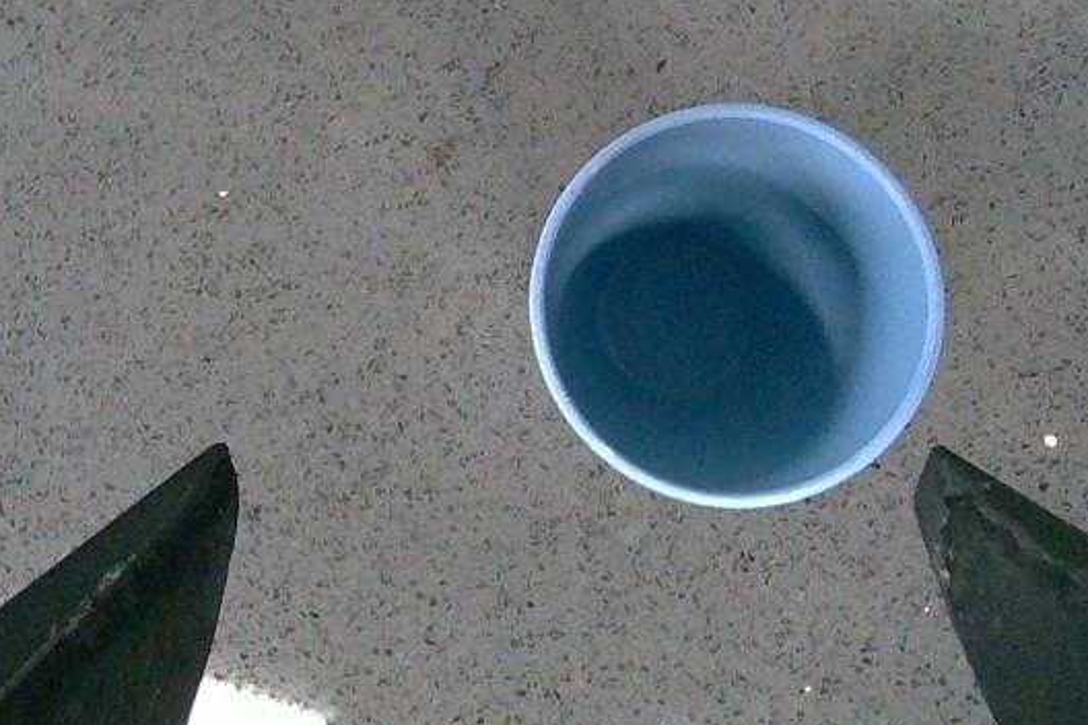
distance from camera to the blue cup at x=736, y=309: 256 mm
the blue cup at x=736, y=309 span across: 80 mm
